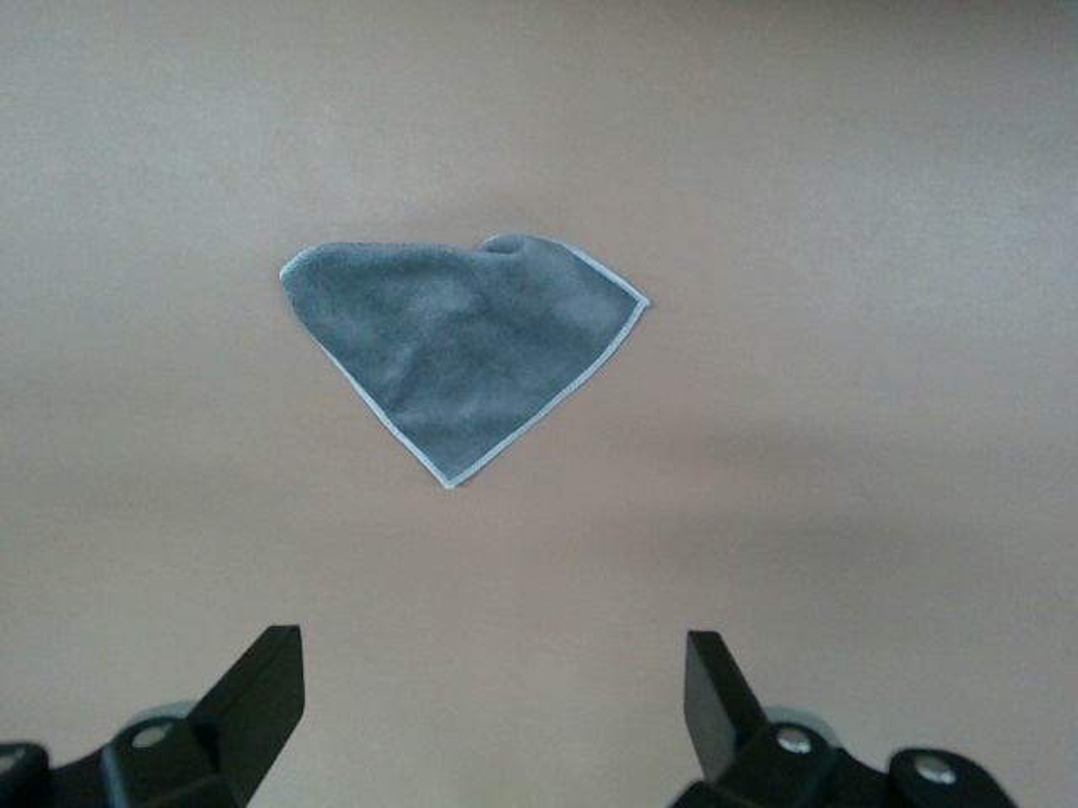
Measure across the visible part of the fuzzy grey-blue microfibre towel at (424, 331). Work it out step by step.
Real size ~ 19.9 cm
Edges: (357, 388), (536, 238)
Apparent size = sqrt((536 - 357)**2 + (388 - 238)**2) = 234 px
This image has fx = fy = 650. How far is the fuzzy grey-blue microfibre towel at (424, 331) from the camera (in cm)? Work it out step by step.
Depth = focal length * real size / apparent size = 650 * 19.9 / 234 = 55.3 cm
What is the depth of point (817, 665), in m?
0.61
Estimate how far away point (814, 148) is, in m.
0.52
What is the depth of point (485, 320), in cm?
54.4
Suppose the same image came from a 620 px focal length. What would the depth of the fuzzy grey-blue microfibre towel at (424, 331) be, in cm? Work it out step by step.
Depth = focal length * real size / apparent size = 620 * 19.9 / 234 = 52.7 cm
